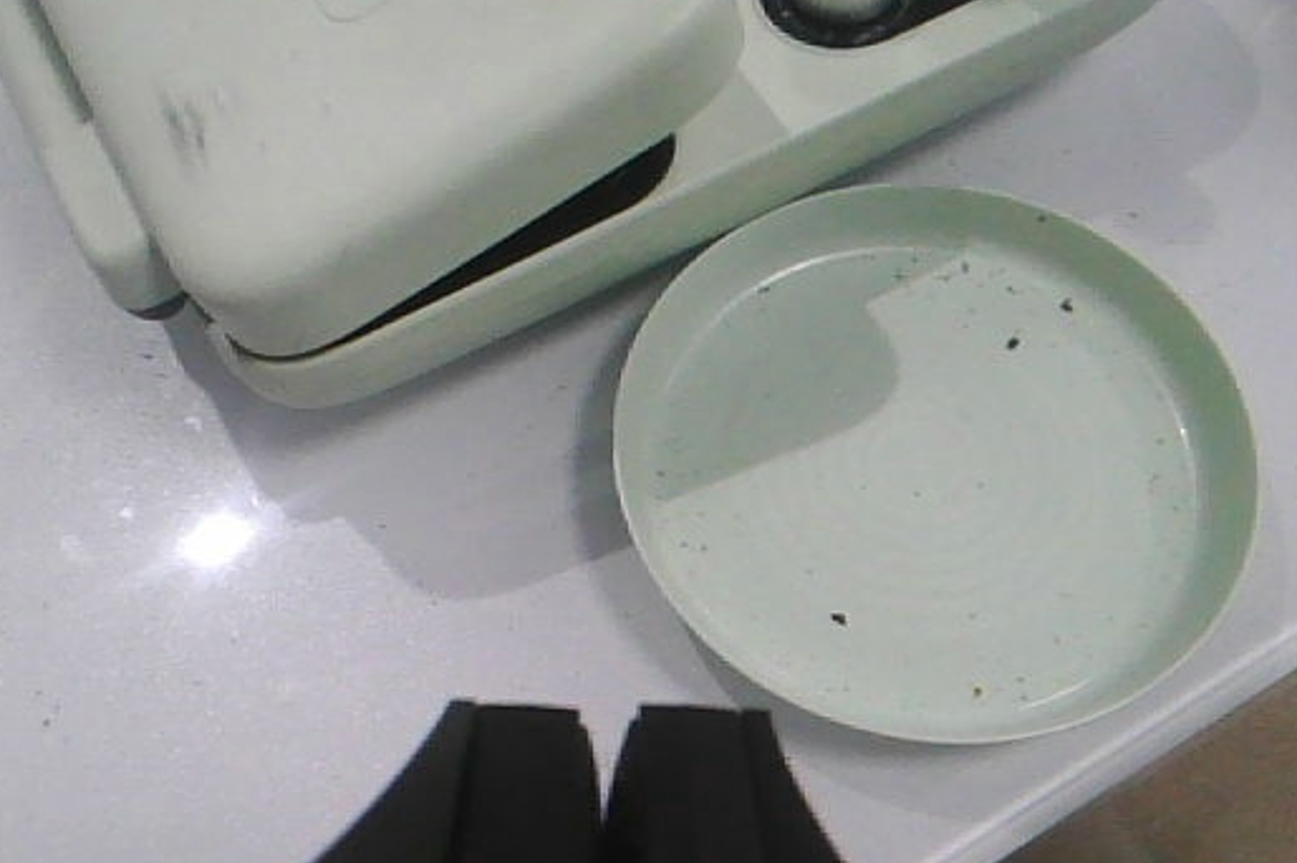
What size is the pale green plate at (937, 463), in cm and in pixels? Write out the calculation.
True span ≈ 18.2 cm
Edges: (616, 464), (1255, 464)
Span in pixels = 1255 - 616 = 639 px
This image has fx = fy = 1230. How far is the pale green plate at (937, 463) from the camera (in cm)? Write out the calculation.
Distance from the camera = focal length × true span / span in pixels = 1230 × 18.2 / 639 = 35.0 cm
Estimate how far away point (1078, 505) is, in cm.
36.6
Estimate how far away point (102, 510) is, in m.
0.386
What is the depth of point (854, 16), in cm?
37.5
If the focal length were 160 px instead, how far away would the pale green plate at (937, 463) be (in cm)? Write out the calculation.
Distance from the camera = focal length × true span / span in pixels = 160 × 18.2 / 639 = 4.6 cm
